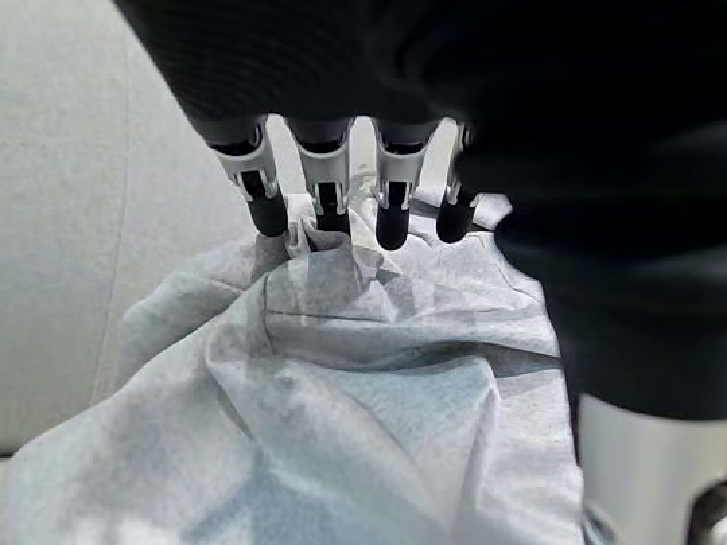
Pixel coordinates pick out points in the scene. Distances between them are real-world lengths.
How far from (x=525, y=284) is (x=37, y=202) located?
0.282 metres

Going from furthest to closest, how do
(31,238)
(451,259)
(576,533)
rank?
(31,238), (451,259), (576,533)

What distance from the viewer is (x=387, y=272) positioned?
0.157 metres

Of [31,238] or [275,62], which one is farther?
[31,238]

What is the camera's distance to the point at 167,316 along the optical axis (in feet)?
0.506

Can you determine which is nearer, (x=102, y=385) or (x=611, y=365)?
(x=611, y=365)

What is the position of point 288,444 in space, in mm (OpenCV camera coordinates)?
(-24, 54, 130)

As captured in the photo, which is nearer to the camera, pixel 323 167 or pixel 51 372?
pixel 323 167

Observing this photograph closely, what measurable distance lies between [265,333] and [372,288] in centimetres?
4.0

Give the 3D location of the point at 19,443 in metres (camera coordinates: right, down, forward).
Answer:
(-0.259, 0.129, 0.307)

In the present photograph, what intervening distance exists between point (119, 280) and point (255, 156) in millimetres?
226

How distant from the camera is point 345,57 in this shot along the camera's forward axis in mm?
66

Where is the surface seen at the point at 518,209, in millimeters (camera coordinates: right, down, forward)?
(23, -9, 63)

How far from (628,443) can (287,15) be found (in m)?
0.076

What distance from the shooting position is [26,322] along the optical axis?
271 millimetres

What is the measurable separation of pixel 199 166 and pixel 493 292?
23.9 centimetres

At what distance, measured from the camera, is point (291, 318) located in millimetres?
141

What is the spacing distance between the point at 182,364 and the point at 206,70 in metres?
0.098

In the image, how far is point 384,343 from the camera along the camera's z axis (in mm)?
145

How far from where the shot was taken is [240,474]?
129 millimetres

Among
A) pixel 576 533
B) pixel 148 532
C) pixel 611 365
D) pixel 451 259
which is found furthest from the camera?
pixel 451 259

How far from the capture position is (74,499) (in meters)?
0.119

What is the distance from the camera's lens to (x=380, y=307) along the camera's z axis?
0.148 meters
